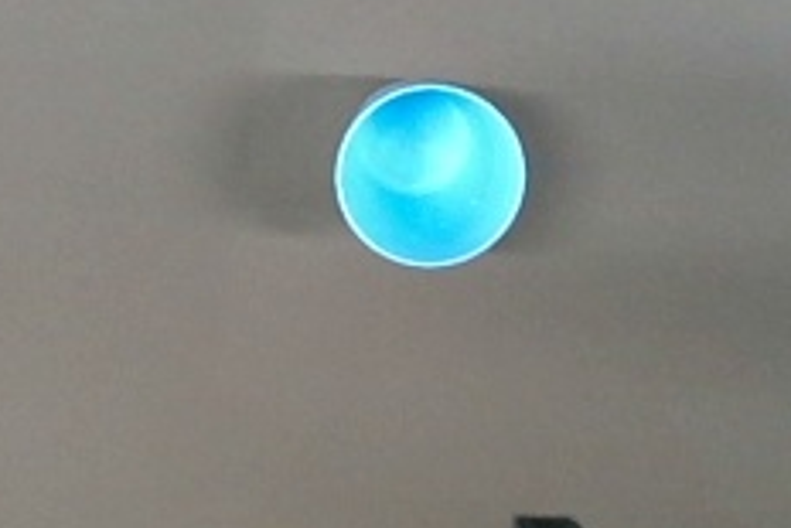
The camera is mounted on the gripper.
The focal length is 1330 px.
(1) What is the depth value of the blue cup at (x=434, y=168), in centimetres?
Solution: That's 61.5 centimetres.
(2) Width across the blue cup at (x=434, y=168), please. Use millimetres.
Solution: It measures about 81 millimetres.
